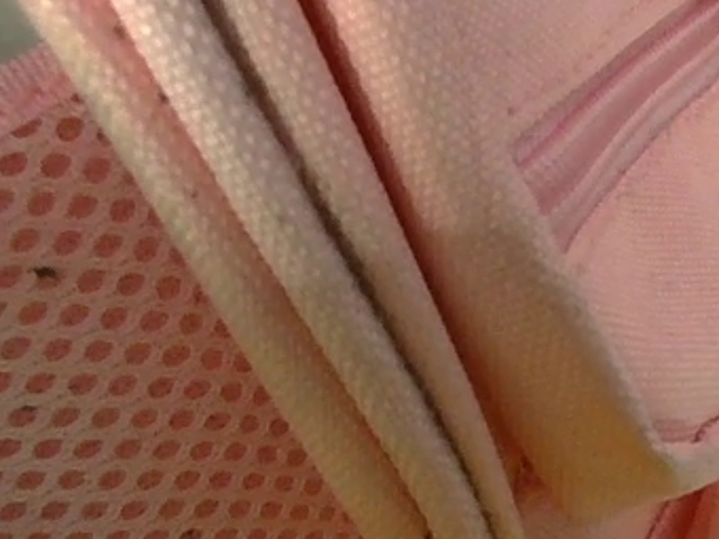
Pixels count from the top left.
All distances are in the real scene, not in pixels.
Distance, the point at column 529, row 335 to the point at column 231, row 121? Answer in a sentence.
It's about 3.3 cm.
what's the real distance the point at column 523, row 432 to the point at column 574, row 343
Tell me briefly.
Best guess: 1.2 cm.
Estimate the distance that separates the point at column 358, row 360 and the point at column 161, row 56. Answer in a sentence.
That's roughly 2.7 cm.
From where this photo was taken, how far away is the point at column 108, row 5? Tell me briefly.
6.7 cm.
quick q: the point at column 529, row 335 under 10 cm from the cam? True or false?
True.
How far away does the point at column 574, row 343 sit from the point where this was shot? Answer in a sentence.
It's 7.9 cm away.
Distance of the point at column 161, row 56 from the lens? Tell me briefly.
Maybe 6.5 cm.
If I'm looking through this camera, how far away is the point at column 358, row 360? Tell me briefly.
7.0 cm.
